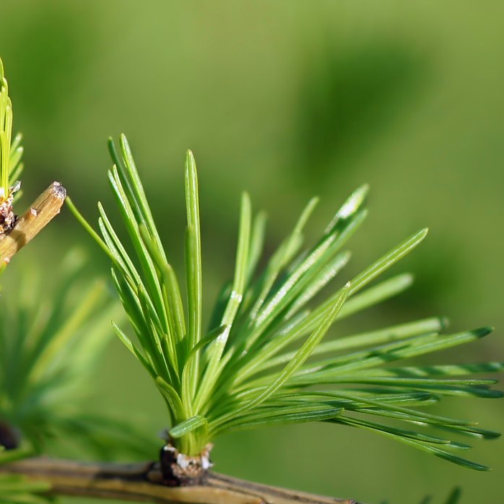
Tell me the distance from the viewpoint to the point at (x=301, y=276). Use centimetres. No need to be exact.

11 centimeters

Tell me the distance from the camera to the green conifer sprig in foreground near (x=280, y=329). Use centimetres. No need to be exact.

10 centimeters

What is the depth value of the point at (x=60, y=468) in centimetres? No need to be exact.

11 centimeters

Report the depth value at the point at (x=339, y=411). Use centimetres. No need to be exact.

9 centimeters

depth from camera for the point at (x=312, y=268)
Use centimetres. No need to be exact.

10 centimeters

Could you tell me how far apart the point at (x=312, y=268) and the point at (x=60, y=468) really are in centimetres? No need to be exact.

3 centimeters

